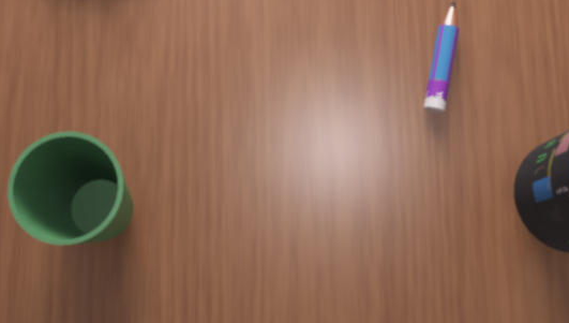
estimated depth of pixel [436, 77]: 57.3 cm
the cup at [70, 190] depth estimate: 54.2 cm
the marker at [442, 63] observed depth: 57.5 cm
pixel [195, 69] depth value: 58.1 cm
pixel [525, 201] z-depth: 55.3 cm
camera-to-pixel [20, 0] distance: 58.3 cm
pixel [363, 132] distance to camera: 57.8 cm
